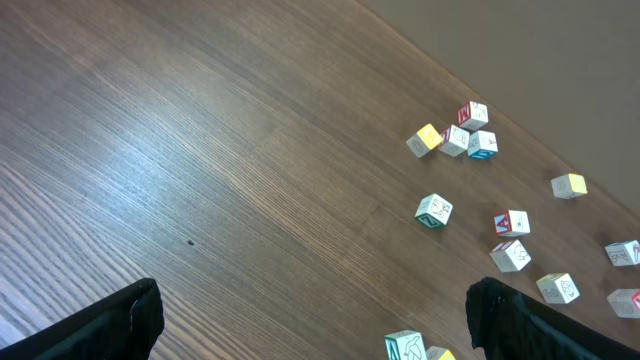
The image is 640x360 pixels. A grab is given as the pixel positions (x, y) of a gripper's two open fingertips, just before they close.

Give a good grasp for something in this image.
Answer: [[424, 239], [436, 190]]

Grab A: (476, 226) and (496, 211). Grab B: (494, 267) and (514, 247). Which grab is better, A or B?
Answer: B

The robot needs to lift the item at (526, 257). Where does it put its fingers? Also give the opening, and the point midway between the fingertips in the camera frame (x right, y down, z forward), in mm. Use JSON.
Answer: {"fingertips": [[484, 241], [521, 279]], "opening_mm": 70, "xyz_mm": [245, 106, 432]}

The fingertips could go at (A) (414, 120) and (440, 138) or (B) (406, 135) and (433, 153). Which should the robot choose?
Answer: B

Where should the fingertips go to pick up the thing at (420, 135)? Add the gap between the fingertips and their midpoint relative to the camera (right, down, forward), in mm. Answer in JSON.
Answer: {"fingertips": [[420, 125], [422, 164]], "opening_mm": 63, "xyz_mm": [144, -52, 462]}

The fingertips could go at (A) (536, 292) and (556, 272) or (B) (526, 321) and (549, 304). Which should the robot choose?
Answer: A

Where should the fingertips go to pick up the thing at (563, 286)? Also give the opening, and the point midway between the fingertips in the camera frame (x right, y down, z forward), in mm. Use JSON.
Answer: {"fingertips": [[537, 301], [555, 266]], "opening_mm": 64, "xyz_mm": [309, 141, 439]}

